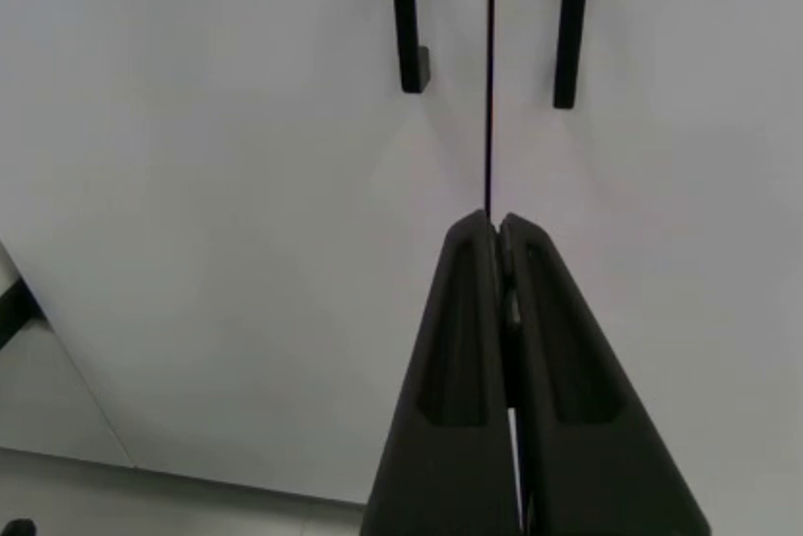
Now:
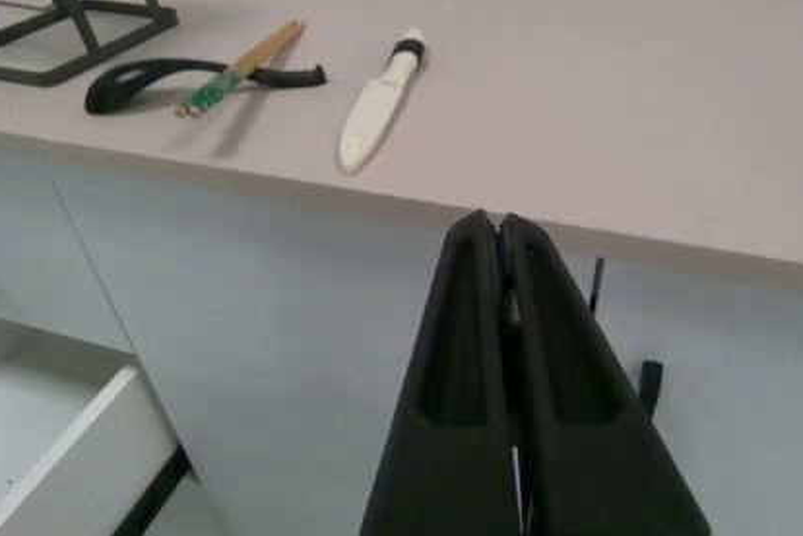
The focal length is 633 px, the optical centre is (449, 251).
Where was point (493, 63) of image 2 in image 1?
out of view
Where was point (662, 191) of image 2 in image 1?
out of view
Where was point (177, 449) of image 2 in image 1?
[17, 284]
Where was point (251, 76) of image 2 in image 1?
out of view
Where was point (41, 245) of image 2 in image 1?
out of view
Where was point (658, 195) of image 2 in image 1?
out of view
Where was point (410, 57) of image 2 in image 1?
out of view
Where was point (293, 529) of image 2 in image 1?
[180, 387]
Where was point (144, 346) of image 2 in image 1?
out of view
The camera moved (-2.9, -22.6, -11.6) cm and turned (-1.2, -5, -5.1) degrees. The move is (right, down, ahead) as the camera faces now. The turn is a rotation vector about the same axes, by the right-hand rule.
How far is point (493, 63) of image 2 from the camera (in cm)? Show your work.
In image 1: out of view, so can't triangulate
Depth ~ 49.0 cm
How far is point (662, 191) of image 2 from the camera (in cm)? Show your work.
In image 1: out of view, so can't triangulate
Depth ~ 35.2 cm
